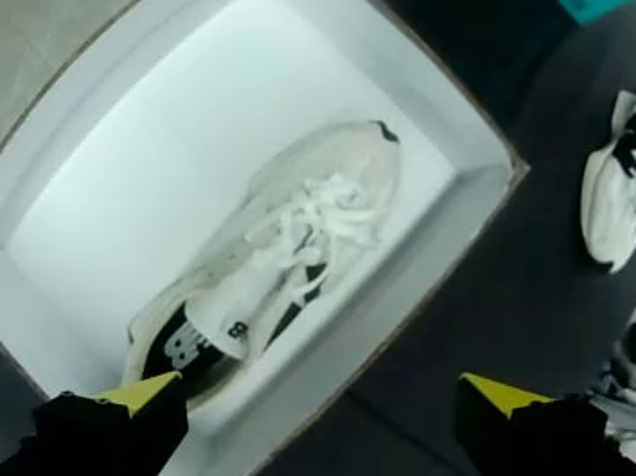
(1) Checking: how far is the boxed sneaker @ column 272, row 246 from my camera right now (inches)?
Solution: 9.4 in
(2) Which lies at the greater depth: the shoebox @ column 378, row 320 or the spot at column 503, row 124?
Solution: the spot at column 503, row 124
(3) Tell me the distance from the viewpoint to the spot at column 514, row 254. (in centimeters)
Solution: 37.6 cm
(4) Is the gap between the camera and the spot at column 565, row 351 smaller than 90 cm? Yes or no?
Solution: yes
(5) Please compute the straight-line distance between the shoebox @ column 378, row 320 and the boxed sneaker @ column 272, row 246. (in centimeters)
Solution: 9.8 cm
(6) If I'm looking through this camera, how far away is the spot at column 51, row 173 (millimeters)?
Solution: 282 mm
